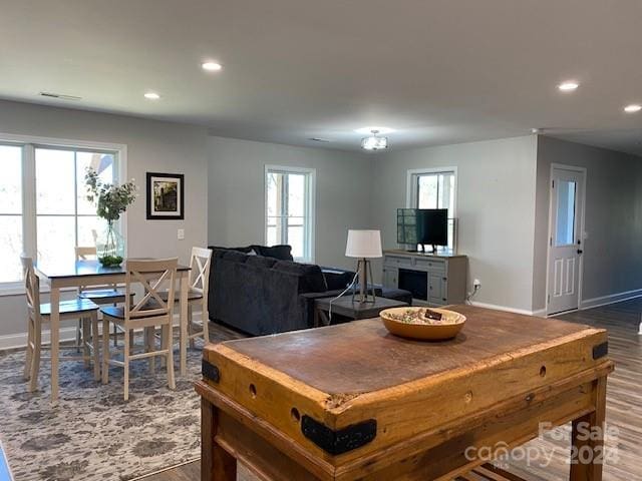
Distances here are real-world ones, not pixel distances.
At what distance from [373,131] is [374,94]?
1.88 meters

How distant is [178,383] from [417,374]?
2.90 m

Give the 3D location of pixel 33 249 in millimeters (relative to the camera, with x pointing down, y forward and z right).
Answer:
(86, 4805, -2895)

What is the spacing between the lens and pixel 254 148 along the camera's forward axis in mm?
6984

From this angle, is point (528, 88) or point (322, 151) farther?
point (322, 151)

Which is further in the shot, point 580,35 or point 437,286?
point 437,286

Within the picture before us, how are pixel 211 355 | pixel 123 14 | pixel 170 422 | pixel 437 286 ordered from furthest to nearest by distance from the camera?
1. pixel 437 286
2. pixel 170 422
3. pixel 123 14
4. pixel 211 355

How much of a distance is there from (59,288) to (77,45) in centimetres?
162

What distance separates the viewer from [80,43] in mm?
2928

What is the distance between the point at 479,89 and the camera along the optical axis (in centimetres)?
387

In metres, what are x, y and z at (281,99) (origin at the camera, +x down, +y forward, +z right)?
(-1.28, 4.33, -0.36)

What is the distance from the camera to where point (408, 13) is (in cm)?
243

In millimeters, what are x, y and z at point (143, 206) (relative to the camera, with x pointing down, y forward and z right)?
(-377, 5352, -1986)

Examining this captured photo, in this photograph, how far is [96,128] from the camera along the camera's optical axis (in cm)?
503

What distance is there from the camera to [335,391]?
3.76 feet

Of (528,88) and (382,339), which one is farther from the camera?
(528,88)

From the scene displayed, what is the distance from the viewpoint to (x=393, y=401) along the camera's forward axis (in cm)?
117

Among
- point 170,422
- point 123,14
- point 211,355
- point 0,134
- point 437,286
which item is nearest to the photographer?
point 211,355

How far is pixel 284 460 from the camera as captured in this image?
1249 millimetres

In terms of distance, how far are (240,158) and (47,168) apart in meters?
2.59

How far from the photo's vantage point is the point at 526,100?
4207mm

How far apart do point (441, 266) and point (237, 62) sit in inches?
169

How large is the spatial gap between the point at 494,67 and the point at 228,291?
357cm
